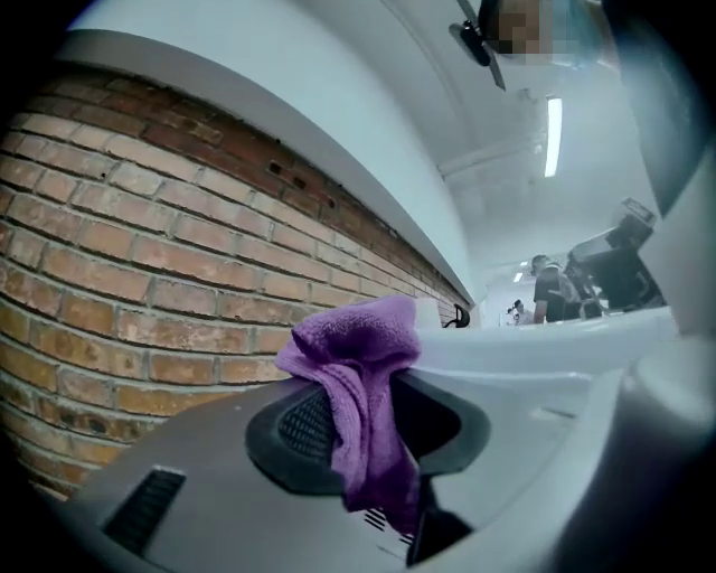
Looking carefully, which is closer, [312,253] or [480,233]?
[312,253]

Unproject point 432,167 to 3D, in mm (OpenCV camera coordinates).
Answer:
(718, -1178, 1429)

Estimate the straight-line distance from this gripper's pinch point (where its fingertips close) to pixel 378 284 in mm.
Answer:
529

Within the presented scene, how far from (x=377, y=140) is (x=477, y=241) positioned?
315.4 centimetres

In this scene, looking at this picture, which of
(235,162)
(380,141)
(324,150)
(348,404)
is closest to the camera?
(348,404)

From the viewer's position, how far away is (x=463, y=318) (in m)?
1.093

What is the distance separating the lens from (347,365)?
0.279 feet

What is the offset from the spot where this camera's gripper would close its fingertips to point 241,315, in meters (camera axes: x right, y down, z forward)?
(-0.231, 0.004, 0.166)

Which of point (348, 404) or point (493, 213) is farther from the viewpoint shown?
point (493, 213)

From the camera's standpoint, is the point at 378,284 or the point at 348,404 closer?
the point at 348,404

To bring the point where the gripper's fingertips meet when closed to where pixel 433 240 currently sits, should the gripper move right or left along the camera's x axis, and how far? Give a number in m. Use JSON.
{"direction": "right", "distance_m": 0.370}

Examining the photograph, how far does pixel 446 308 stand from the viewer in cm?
138.6

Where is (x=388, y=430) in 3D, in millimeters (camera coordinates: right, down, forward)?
(16, 82, 77)

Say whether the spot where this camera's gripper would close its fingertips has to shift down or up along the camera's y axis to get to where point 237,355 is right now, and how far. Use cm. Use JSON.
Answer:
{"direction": "down", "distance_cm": 7.6}

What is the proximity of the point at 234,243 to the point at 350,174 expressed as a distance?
1.193 feet

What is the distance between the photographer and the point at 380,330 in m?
0.084

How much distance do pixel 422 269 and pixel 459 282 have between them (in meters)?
0.663

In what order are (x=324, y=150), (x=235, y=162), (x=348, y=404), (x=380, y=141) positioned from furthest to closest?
(x=380, y=141), (x=324, y=150), (x=235, y=162), (x=348, y=404)

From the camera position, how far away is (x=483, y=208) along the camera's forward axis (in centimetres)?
257.0

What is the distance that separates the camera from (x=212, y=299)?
240 millimetres

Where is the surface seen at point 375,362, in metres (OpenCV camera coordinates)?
(0.008, 0.043, 0.088)

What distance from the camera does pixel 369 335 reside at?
0.085 m

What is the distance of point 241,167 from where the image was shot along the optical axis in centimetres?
29.3

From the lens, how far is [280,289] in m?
0.345

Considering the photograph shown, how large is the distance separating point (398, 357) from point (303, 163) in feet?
1.832

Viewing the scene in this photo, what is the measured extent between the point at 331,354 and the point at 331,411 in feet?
0.100

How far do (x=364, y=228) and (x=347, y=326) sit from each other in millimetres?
574
